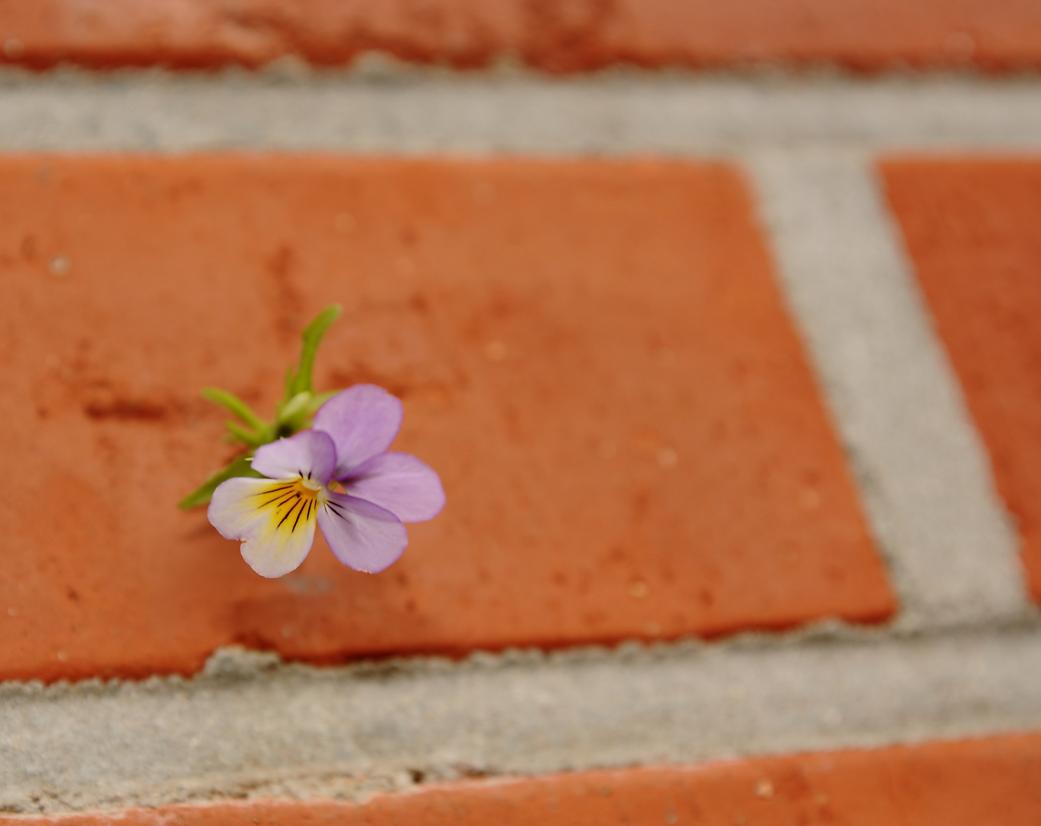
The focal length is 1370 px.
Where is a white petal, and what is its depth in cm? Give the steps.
Position in the image: (268, 520)
Edges: (213, 494), (312, 542)
Size in pixels = sqrt((312 - 213)**2 + (542 - 494)**2) = 110 px
Real size ~ 1.0 cm
Depth = focal length * real size / size in pixels = 1370 * 1.0 / 110 = 12.5 cm
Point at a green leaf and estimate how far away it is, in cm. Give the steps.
Position in the image: (310, 351)
Edges: (287, 401), (331, 304)
Size in pixels = sqrt((331 - 287)**2 + (401 - 304)**2) = 107 px
Real size ~ 1.1 cm
Depth = focal length * real size / size in pixels = 1370 * 1.1 / 107 = 14.1 cm
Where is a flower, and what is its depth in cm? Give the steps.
Position in the image: (317, 494)
Edges: (224, 536), (413, 456)
Size in pixels = sqrt((413 - 224)**2 + (536 - 456)**2) = 205 px
Real size ~ 1.9 cm
Depth = focal length * real size / size in pixels = 1370 * 1.9 / 205 = 12.7 cm
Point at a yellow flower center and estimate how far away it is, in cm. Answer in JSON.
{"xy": [291, 502], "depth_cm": 13.1}
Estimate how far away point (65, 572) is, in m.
0.137
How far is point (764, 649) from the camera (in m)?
0.146
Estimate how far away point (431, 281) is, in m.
0.158
